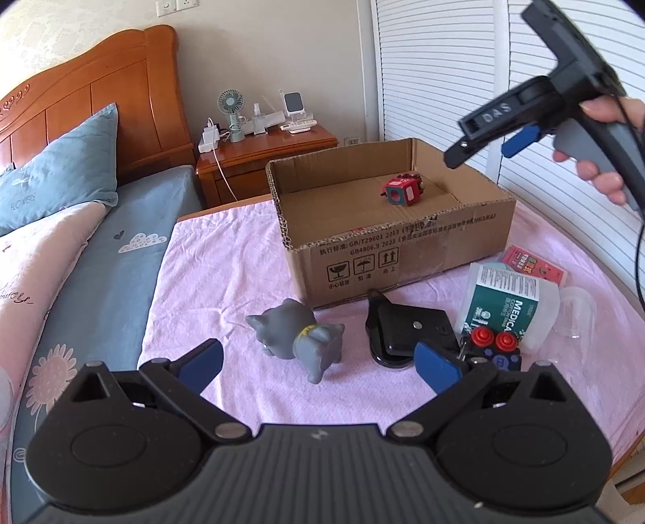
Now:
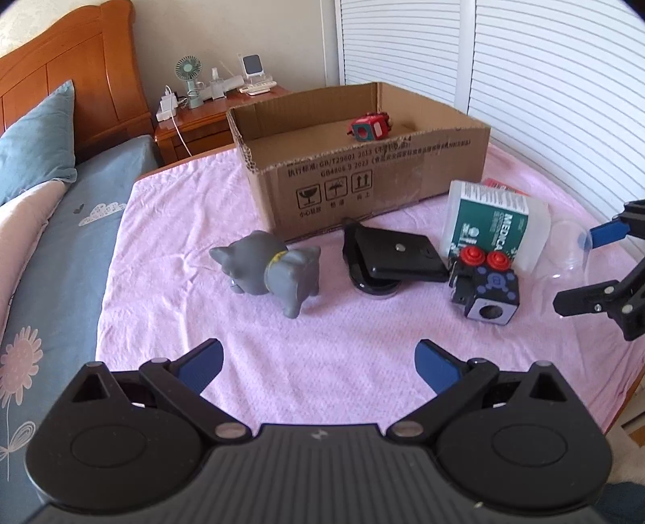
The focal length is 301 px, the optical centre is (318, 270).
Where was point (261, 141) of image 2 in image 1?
[299, 196]
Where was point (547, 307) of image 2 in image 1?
hidden
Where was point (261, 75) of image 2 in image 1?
[302, 113]
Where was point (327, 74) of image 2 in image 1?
[367, 113]
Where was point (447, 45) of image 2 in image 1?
[483, 92]
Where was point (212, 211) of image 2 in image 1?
[249, 267]
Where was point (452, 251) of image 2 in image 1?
[465, 329]
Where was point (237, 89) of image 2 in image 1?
[278, 125]
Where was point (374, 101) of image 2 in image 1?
[409, 158]
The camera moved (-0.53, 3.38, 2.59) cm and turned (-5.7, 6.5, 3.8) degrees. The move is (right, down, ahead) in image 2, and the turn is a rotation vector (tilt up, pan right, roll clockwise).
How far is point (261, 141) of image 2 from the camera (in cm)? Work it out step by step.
In image 1: (299, 196)
Lens distortion: too large to triangulate
Estimated depth ~ 40.4 cm
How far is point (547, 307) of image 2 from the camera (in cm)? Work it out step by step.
In image 1: hidden, so can't triangulate
Estimated depth ~ 18.9 cm
